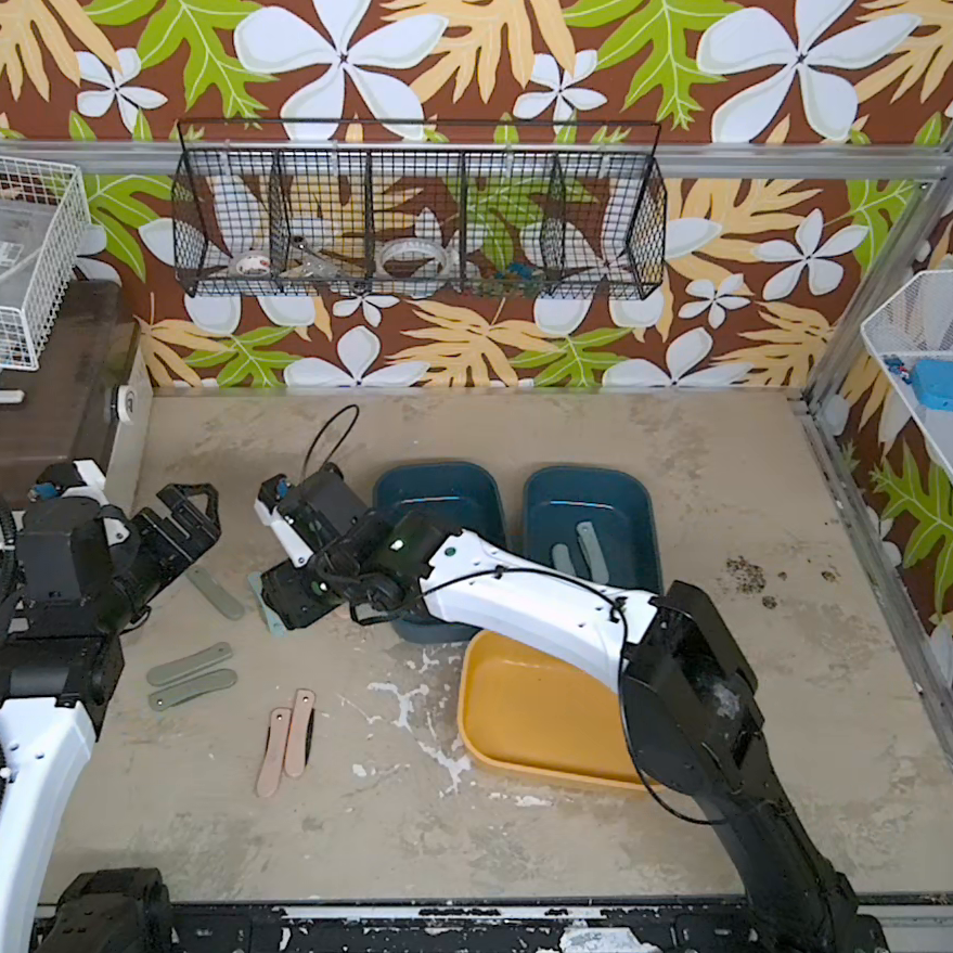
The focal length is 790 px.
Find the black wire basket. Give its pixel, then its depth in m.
(235, 235), 1.019 m
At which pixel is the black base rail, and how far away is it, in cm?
(472, 951), 76.2 cm
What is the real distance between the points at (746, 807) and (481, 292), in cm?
61.5
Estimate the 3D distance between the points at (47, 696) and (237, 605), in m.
0.471
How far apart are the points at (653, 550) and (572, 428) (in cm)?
27.4
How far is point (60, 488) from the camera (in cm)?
69.1
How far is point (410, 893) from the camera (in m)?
0.795
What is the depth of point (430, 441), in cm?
116.6
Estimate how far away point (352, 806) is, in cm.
84.5
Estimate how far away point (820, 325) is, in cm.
117.5
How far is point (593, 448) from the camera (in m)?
1.168
